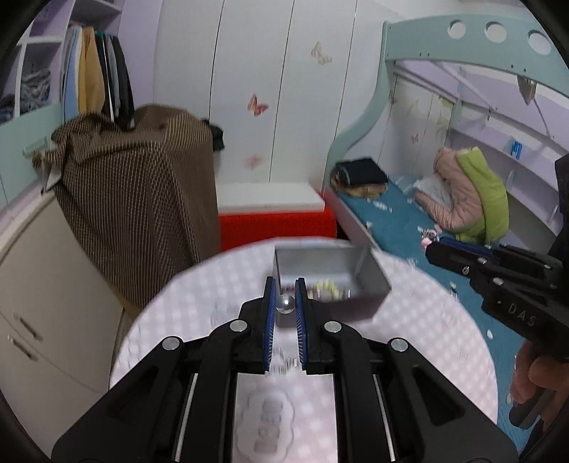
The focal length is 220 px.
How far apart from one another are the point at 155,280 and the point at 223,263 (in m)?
0.482

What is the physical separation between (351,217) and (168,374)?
116.6cm

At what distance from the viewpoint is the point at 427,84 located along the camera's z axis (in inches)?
43.69

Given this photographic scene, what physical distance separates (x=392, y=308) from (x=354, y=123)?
1297mm

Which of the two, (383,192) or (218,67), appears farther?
(383,192)

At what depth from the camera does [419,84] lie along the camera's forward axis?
1.124 metres

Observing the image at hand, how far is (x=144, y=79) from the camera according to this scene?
78.0cm

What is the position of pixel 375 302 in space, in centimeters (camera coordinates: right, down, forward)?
(11.6, 9.4, 25.2)

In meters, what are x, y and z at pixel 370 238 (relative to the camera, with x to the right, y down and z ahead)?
(0.406, 0.043, 0.985)

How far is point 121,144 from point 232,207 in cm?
70.0

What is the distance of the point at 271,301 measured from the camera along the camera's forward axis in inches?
3.94

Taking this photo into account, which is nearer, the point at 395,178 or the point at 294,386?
the point at 294,386

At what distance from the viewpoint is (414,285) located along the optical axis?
33.7 centimetres

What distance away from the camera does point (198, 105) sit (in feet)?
3.334

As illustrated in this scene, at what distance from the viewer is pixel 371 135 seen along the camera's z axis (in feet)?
4.361

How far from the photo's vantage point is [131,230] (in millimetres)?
561

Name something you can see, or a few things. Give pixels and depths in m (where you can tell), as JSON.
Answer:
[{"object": "open grey metal box", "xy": [370, 281], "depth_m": 0.296}, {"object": "small clear glass bead", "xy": [285, 303]}, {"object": "round counter", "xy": [185, 313], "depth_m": 0.260}]

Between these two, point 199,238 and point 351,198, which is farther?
point 351,198
